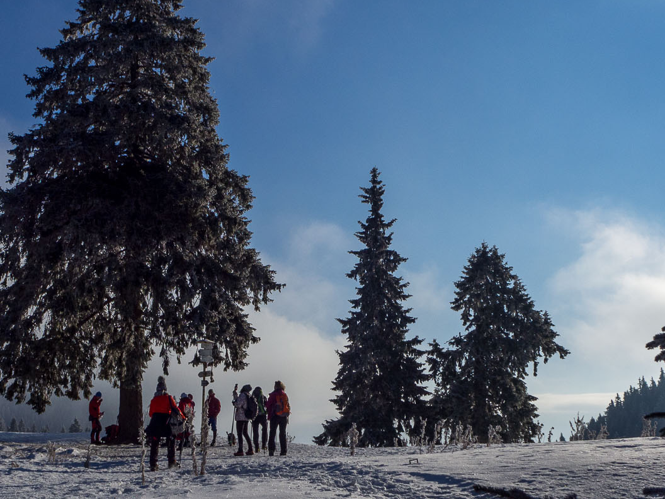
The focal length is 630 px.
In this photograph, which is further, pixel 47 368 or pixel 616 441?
pixel 47 368

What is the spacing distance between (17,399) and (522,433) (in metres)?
20.5

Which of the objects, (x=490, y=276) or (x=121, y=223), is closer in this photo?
(x=121, y=223)

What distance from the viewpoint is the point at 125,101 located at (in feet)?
59.2

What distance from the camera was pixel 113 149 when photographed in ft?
59.2

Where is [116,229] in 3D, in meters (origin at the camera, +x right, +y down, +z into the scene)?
(-5.66, -0.53, 16.72)

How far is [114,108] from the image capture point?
58.2 ft

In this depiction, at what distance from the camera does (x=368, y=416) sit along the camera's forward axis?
27.3m

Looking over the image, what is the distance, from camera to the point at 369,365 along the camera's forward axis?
91.7ft

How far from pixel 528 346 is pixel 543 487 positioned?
2105 cm

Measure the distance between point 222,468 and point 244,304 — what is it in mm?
6651

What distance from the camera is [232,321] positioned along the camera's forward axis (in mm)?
18382

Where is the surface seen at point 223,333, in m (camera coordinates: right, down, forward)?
(-3.13, 2.42, 18.09)

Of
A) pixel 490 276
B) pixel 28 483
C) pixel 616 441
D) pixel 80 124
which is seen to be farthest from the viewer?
pixel 490 276

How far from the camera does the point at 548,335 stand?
29.8 metres

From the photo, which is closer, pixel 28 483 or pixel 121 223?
pixel 28 483

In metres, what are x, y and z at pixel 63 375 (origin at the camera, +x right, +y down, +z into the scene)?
(-7.89, 3.72, 18.70)

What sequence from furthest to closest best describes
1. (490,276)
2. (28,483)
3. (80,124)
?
(490,276), (80,124), (28,483)

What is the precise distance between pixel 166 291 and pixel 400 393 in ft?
44.4

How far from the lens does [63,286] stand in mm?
17677

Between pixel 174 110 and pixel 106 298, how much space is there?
5.88 metres

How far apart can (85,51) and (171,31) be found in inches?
103

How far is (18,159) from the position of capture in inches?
706
